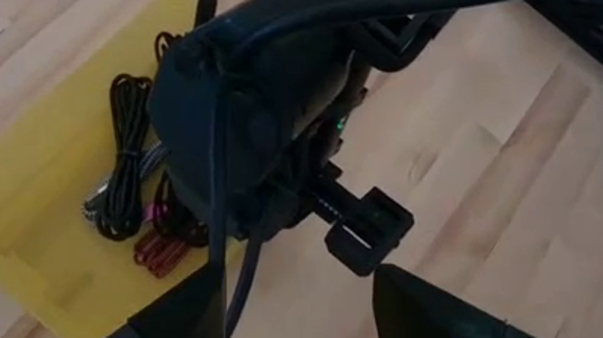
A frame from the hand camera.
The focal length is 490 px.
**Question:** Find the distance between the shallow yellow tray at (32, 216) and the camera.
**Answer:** 0.374 m.

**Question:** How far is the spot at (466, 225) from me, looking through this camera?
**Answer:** 0.474 m.

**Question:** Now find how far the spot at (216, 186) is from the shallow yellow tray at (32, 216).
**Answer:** 0.247 m.

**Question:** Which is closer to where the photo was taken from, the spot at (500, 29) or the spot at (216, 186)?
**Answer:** The spot at (216, 186).

